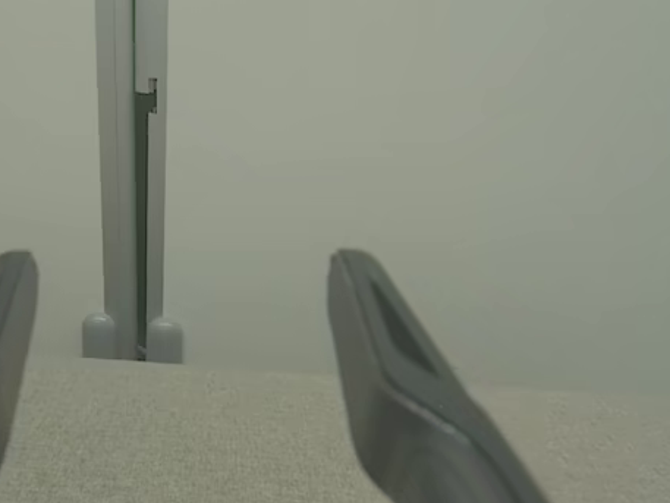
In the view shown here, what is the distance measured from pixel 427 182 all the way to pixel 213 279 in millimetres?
241

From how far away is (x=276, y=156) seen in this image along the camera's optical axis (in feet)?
2.39

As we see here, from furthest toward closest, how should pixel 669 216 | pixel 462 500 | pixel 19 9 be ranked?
pixel 669 216
pixel 19 9
pixel 462 500

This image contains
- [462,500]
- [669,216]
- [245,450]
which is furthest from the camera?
[669,216]

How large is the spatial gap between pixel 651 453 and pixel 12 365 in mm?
429

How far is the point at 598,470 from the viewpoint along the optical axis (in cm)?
42.4

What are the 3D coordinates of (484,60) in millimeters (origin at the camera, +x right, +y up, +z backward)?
(136, 180, -714)

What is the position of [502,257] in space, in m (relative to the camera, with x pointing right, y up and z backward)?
(0.162, -0.004, -0.788)

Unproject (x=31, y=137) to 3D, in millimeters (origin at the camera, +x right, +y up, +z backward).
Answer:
(-310, 118, -696)

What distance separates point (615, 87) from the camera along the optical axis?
734 mm

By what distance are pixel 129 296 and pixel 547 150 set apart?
45.0 cm

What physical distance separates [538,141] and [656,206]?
133 millimetres

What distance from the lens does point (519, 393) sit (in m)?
0.50

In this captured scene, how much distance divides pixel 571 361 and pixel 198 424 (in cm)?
53.5

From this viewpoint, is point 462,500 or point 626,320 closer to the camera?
point 462,500

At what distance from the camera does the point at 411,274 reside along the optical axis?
2.583 feet

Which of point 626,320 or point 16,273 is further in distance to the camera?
point 626,320

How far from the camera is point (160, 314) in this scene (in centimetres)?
78.5

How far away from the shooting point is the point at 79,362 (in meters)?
0.47

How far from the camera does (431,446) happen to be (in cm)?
8.1

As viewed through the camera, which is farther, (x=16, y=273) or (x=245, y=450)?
(x=245, y=450)

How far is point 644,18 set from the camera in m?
0.71

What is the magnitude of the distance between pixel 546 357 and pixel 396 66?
35.0cm
